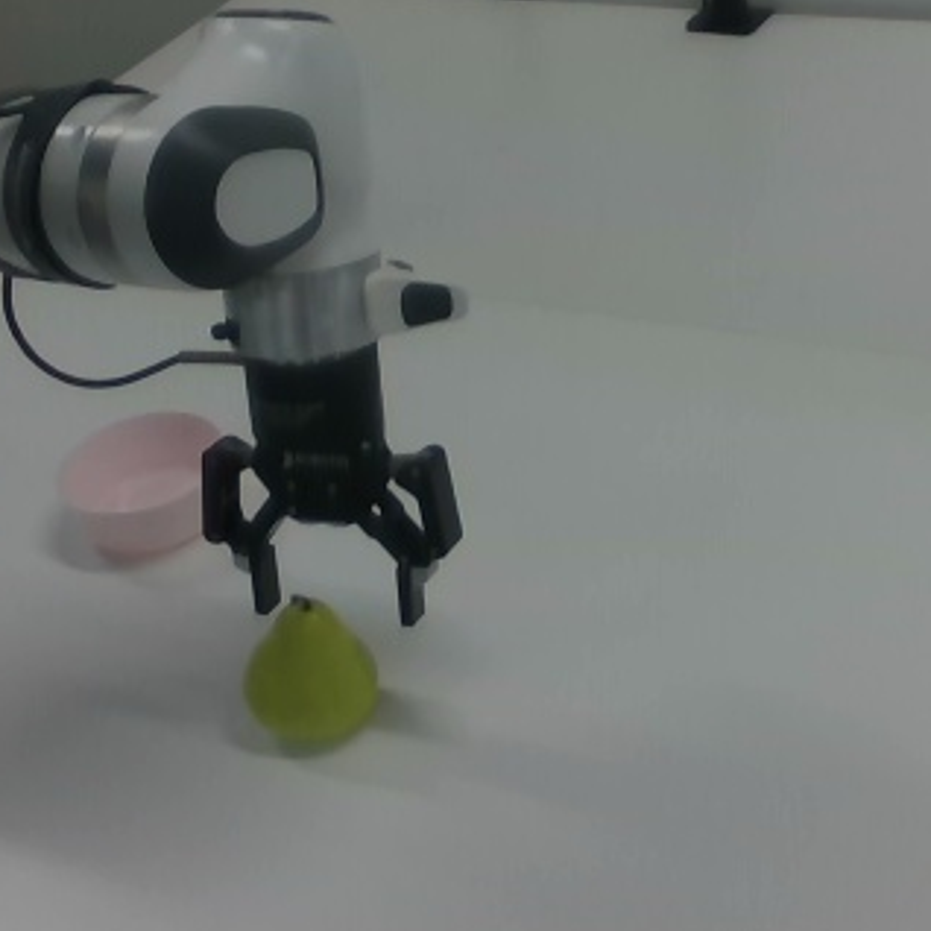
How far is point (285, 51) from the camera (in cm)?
88.7
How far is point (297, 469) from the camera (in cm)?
99.3
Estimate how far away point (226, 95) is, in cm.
85.9
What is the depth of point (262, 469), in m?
1.002
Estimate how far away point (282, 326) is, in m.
0.930
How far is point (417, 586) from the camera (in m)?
0.996
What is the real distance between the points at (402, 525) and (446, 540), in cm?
3.1
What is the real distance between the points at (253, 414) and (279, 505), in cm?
5.9
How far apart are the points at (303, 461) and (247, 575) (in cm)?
8.9
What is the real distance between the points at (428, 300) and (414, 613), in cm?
17.9
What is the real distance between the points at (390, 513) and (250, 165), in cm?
23.8
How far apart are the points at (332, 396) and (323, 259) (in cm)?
7.7
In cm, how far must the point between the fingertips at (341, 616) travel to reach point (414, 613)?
5.1
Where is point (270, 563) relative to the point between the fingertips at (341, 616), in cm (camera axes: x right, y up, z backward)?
-4.2, 2.9, -1.0
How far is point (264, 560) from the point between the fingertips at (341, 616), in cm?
5.5
